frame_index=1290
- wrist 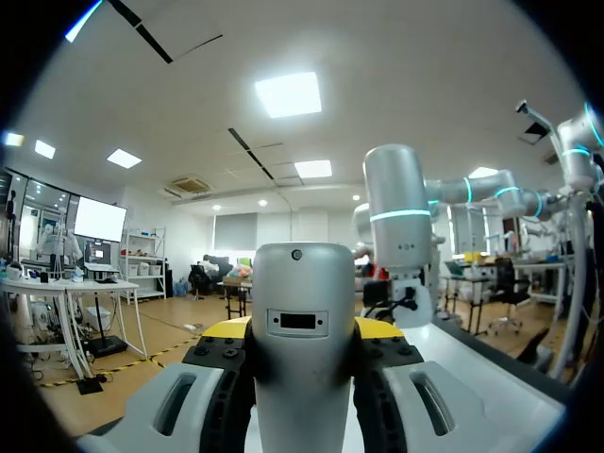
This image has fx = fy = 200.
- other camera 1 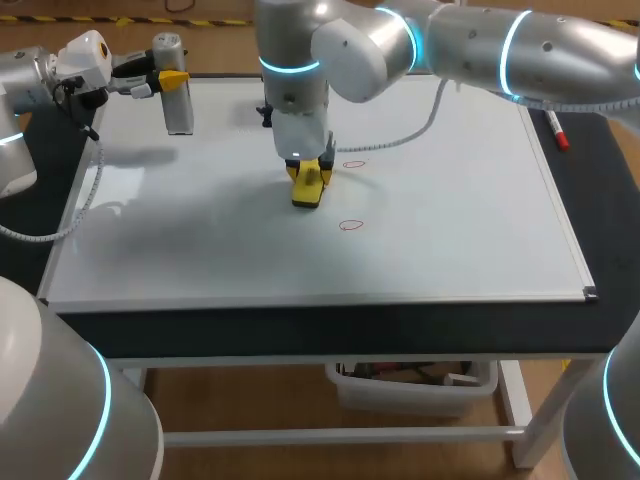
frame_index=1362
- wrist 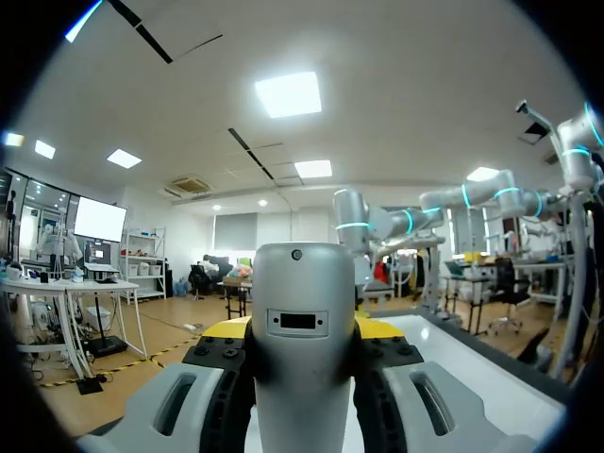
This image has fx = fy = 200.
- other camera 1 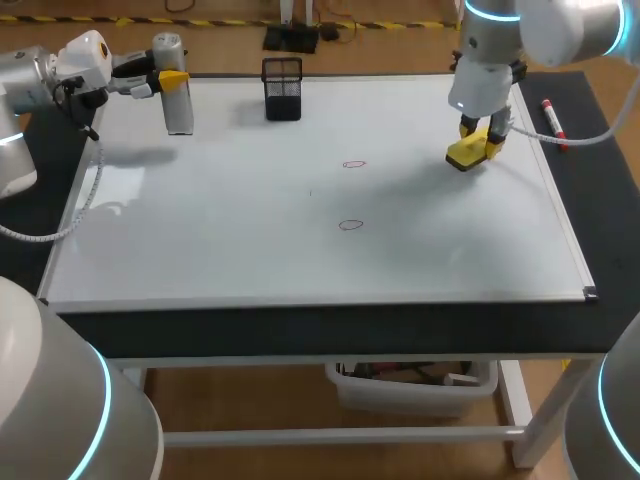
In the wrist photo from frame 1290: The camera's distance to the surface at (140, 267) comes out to 3.15 metres.
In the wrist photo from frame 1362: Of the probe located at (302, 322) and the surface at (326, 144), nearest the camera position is the probe located at (302, 322).
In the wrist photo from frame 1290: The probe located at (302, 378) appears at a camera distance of 0.07 metres.
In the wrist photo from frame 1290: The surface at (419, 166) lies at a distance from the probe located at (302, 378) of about 0.31 metres.
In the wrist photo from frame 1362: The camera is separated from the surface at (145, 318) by 2.19 metres.
